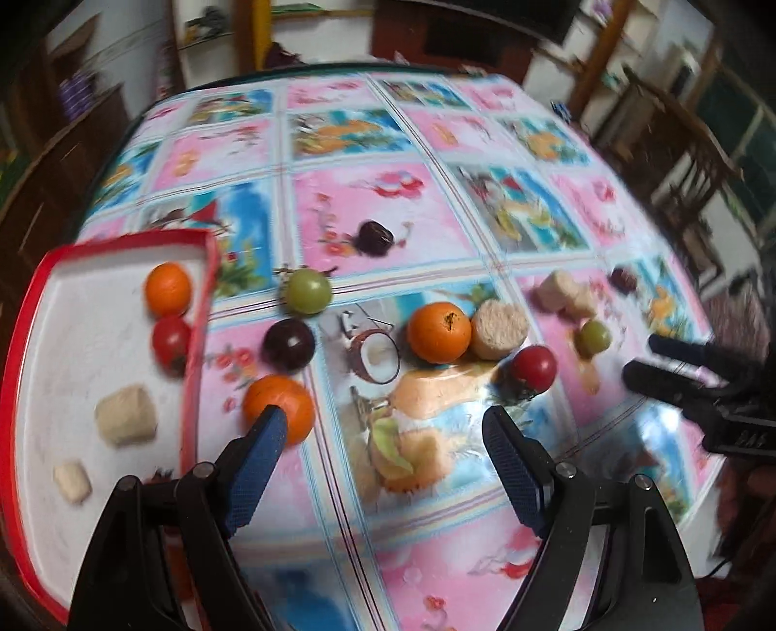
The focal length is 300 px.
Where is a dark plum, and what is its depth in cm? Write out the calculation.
Location: (288, 345)
Endpoints: (269, 327), (307, 364)
Span in pixels = sqrt((307 - 269)**2 + (364 - 327)**2) = 53 px
True span ~ 2.8 cm
Depth = focal length * true span / span in pixels = 300 * 2.8 / 53 = 15.8 cm
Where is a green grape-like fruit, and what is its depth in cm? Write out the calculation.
Location: (308, 290)
Endpoints: (285, 284), (329, 303)
Span in pixels = sqrt((329 - 285)**2 + (303 - 284)**2) = 48 px
True span ~ 2.7 cm
Depth = focal length * true span / span in pixels = 300 * 2.7 / 48 = 16.9 cm
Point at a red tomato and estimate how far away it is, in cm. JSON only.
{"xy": [170, 340], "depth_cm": 12.8}
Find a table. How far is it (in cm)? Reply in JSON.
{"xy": [339, 204], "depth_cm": 21.9}
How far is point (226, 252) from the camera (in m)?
0.188
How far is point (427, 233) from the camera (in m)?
0.216
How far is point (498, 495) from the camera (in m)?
0.141
